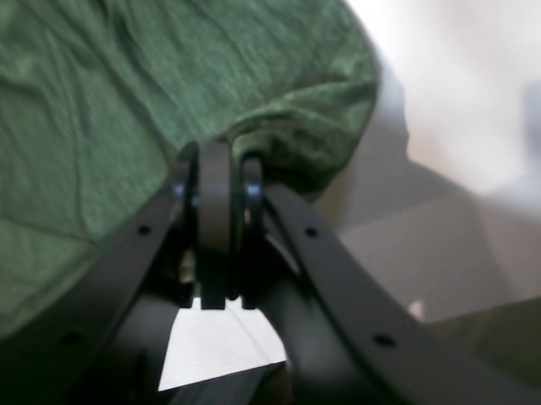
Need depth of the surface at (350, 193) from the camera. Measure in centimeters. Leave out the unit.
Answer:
17.4
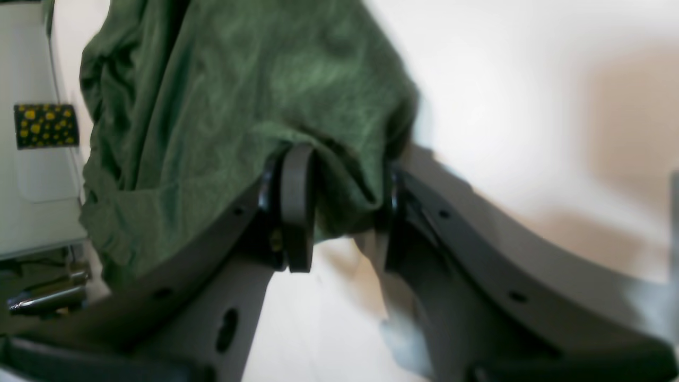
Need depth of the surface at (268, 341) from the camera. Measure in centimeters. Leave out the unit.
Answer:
19.2
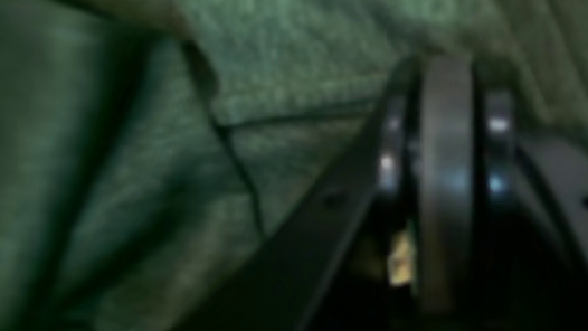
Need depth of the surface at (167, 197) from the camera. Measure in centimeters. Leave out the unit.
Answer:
13.1
